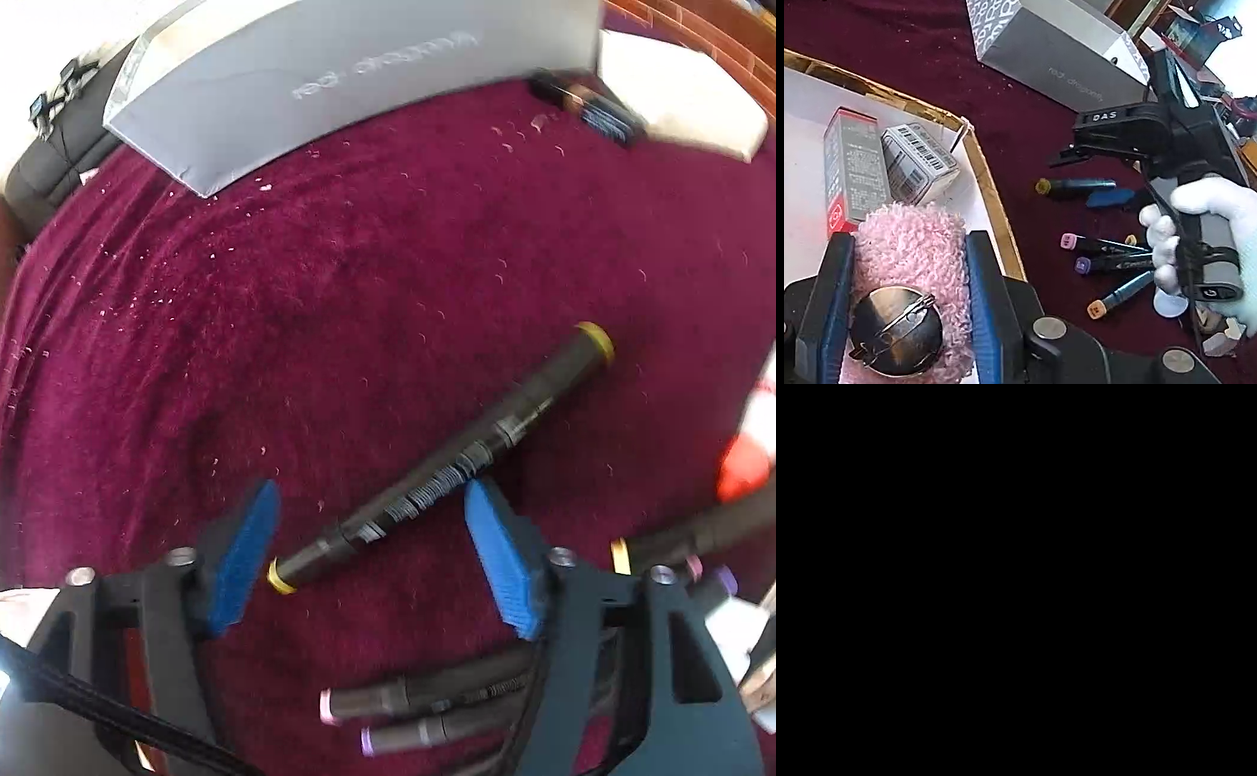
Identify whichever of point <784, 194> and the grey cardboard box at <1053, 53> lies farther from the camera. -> the grey cardboard box at <1053, 53>
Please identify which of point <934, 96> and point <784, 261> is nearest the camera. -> point <784, 261>
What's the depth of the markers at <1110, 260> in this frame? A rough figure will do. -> approximately 37 centimetres
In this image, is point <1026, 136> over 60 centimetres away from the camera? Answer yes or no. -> no
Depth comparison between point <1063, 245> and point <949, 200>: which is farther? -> point <1063, 245>
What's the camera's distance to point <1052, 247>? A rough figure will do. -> approximately 35 centimetres
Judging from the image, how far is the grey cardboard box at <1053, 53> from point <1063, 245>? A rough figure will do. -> approximately 28 centimetres
